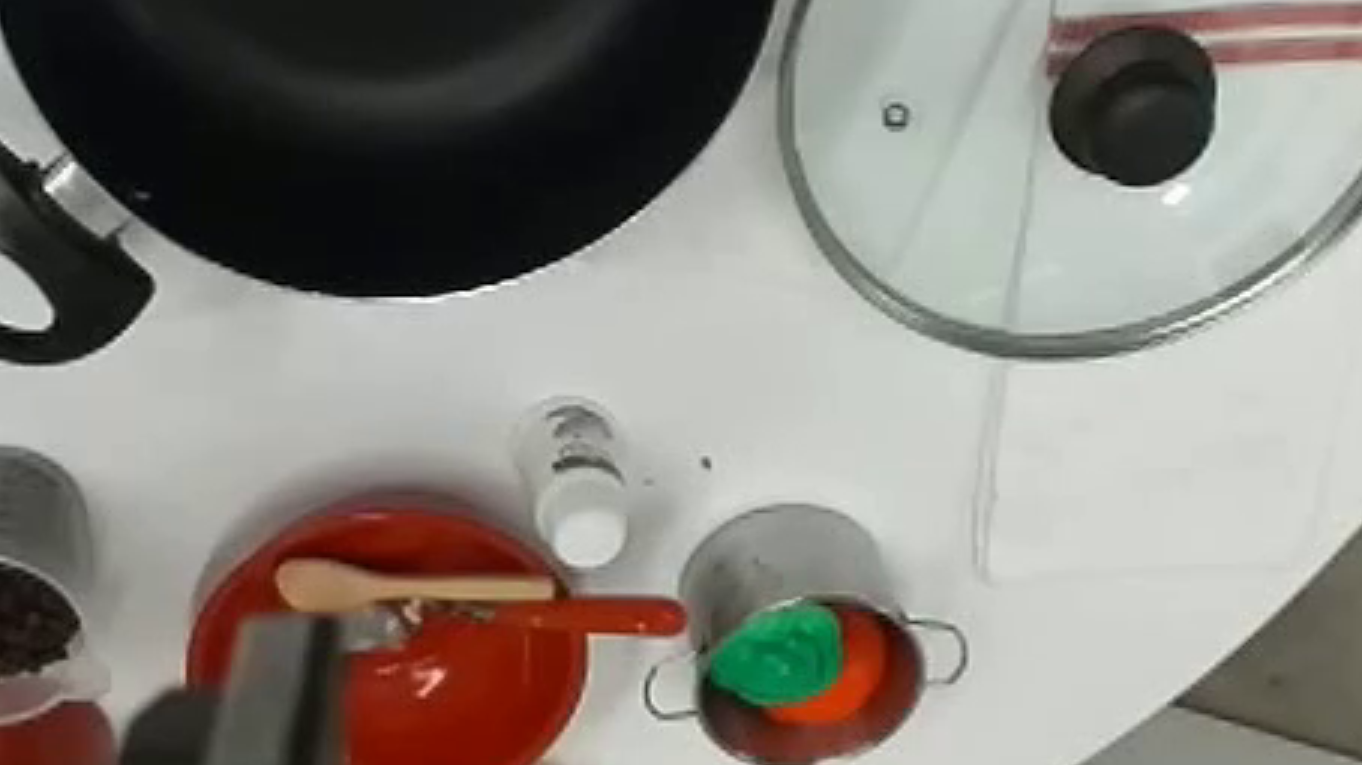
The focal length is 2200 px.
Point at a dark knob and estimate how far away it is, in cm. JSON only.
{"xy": [1138, 79], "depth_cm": 79.9}
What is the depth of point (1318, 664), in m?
2.21
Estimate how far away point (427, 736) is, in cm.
97.4
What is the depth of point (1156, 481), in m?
0.95
